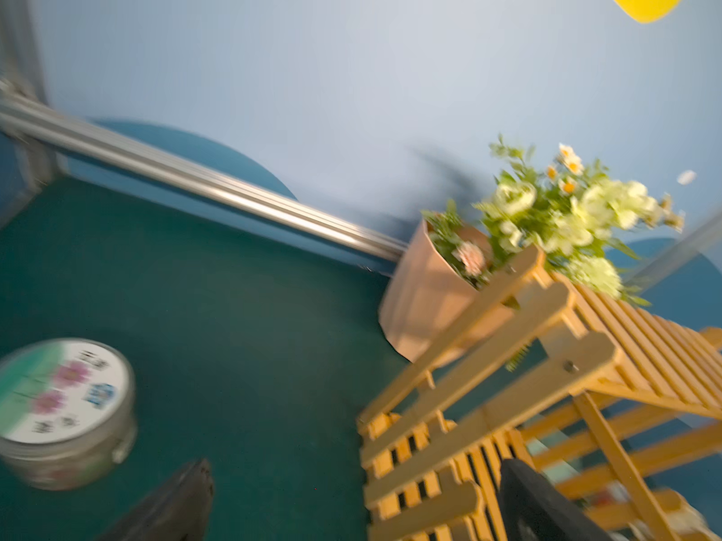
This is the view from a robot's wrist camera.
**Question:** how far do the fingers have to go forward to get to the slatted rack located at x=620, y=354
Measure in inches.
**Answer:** 2.5 inches.

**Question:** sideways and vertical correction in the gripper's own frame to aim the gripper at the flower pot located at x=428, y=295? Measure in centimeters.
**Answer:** 9.6 centimeters right; 9.3 centimeters down.

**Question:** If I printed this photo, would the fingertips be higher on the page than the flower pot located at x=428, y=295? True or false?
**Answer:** False.

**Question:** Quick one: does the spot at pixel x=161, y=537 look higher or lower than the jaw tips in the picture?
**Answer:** Lower.

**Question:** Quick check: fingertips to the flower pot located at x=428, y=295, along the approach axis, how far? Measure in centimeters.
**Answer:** 28.8 centimeters.

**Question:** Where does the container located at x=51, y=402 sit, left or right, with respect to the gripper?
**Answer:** Left.

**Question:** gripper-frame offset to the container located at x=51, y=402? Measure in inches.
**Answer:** 7.9 inches left; 2.4 inches down; 3.4 inches forward.

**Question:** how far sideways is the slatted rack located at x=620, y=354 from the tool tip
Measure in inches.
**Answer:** 5.4 inches right.

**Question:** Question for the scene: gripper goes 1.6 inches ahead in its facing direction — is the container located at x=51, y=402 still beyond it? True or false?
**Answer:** True.

